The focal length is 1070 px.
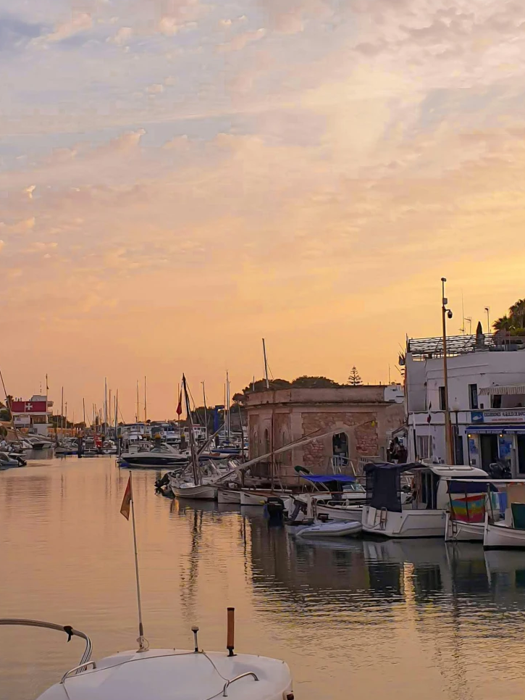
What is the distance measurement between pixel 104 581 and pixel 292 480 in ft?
139

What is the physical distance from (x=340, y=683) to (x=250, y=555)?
22.8 m

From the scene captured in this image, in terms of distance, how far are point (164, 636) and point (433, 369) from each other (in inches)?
1781

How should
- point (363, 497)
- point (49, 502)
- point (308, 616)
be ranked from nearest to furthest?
point (308, 616)
point (363, 497)
point (49, 502)

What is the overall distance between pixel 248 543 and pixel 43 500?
31394 mm

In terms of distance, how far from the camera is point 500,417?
5902 centimetres

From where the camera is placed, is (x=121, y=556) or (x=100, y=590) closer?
(x=100, y=590)

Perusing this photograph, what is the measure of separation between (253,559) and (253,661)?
111 ft

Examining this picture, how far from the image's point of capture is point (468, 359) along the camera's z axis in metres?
67.7

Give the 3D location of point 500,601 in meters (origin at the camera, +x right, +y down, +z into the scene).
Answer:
(6.91, 7.41, 32.87)

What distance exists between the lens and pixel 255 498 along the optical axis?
224 feet

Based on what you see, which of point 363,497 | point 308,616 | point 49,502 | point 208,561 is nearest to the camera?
point 308,616

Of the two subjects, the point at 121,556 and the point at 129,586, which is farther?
the point at 121,556

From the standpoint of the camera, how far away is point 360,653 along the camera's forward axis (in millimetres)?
25614

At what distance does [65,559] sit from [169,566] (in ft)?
14.9

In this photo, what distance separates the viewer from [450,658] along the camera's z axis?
82.3 feet

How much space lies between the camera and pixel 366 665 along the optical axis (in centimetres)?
2432

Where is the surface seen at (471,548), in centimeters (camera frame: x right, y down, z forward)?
(834, 807, 4500)

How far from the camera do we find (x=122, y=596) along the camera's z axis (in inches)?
1326

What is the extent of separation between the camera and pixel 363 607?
32.5 metres

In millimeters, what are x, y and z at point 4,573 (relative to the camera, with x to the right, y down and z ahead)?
(-9352, 8127, 38355)

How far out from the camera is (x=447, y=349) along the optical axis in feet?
222

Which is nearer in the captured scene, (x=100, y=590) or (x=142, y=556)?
(x=100, y=590)
